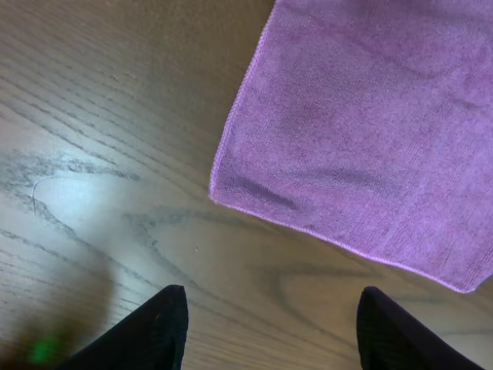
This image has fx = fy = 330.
How far would my fingertips travel in a straight line to get to the purple cloth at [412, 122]? [centimeters]
=> 22.2 centimetres
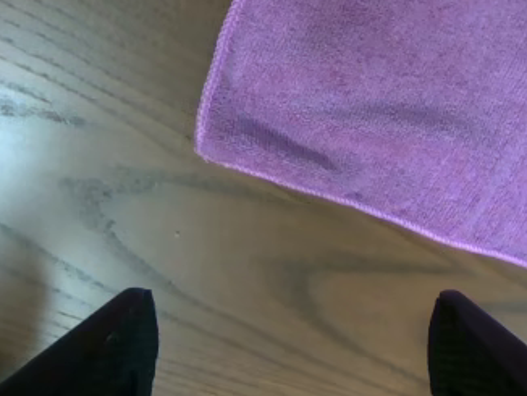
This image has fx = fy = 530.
How far would my fingertips travel in a straight line to get to the purple cloth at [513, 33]? [centimeters]
=> 22.1 centimetres
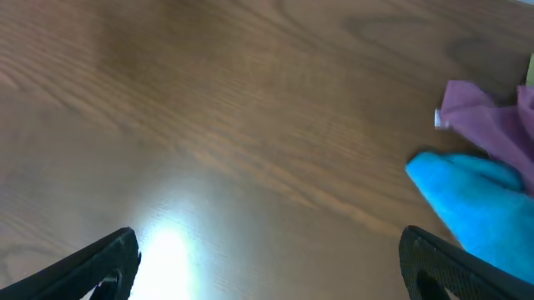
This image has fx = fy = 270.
How far would my fingertips travel in a straight line to get to the purple cloth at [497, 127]? [centimeters]
=> 34.8 centimetres
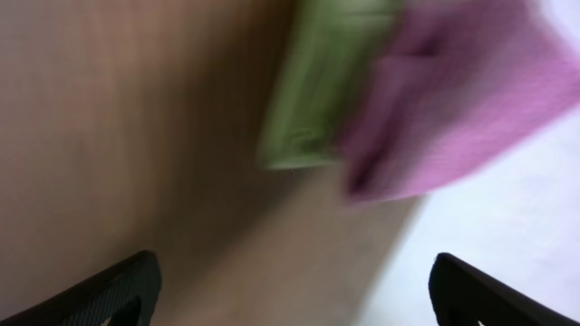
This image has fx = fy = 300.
How far would my fingertips travel in a straight line to get to the purple cloth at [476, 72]? [centimeters]
=> 11.6 centimetres
